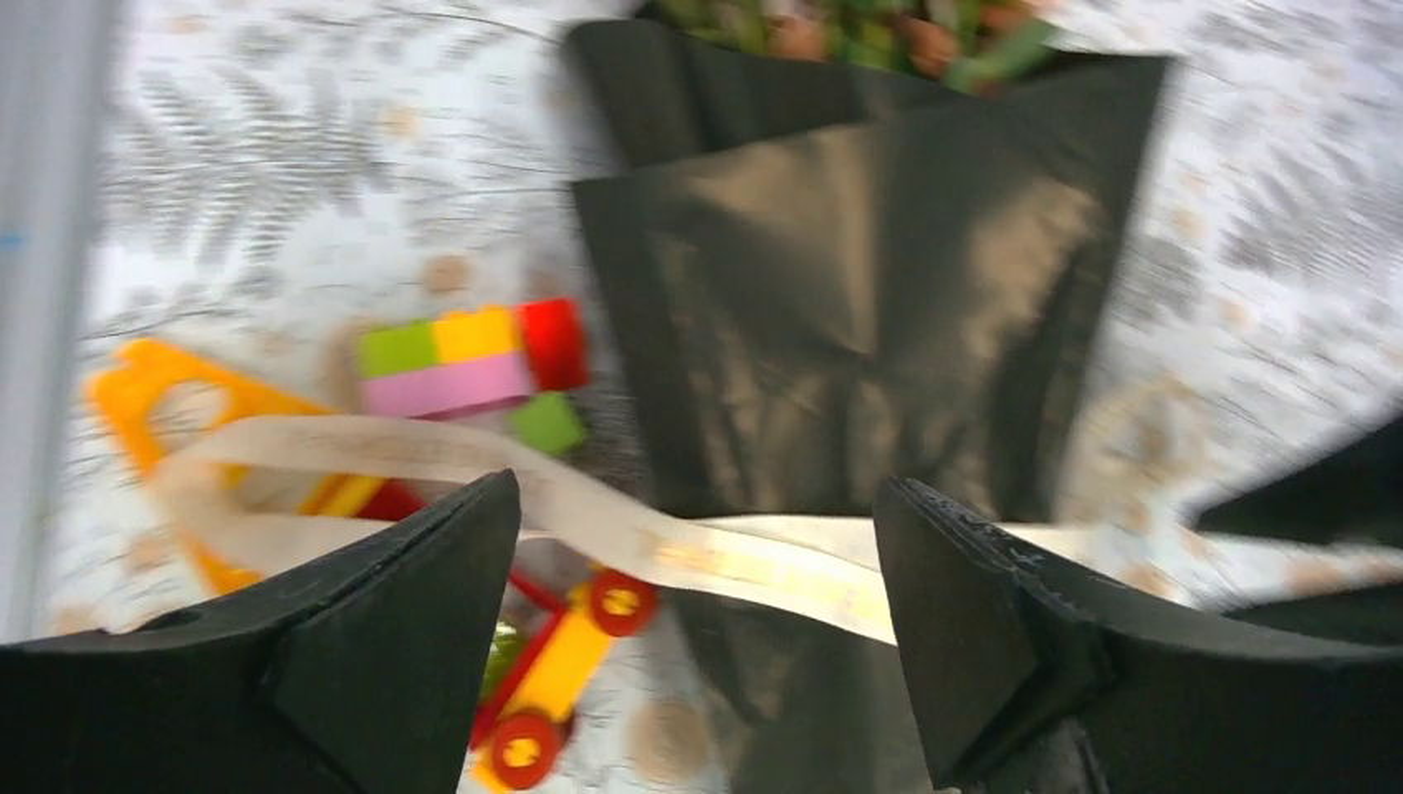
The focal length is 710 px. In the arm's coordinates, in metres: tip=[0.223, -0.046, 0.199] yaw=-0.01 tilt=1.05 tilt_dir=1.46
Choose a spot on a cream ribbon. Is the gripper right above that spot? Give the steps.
Cream ribbon: pixel (791, 563)
Going straight down, the gripper lands at: (651, 506)
Error right in the image ≈ 0.051 m
Error up in the image ≈ -0.019 m
Image right, in the arm's axes = (cos(yaw), sin(yaw)) = (cos(-0.01), sin(-0.01)) = (1.000, -0.010)
Image up, in the arm's axes = (-sin(yaw), cos(yaw)) = (0.010, 1.000)
Move = error right × image right + error up × image up = 0.051 × (1.000, -0.010) + (-0.019) × (0.010, 1.000) = (0.051, -0.020) m
Goal = tip + move = (0.223, -0.046) + (0.051, -0.020) = (0.274, -0.066) m
Distance to move = √(0.051² + (-0.020)²) = 0.055 m
Lined up (within 0.02 m)? 0.055 ≥ 0.02, so no
